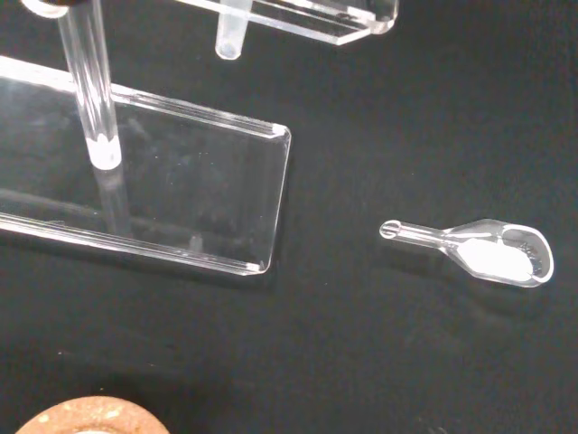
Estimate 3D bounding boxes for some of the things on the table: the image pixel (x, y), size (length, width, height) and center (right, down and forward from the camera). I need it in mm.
1. clear scoop with white powder: [490, 250]; [102, 31, 23]; [108, 18, 327] mm

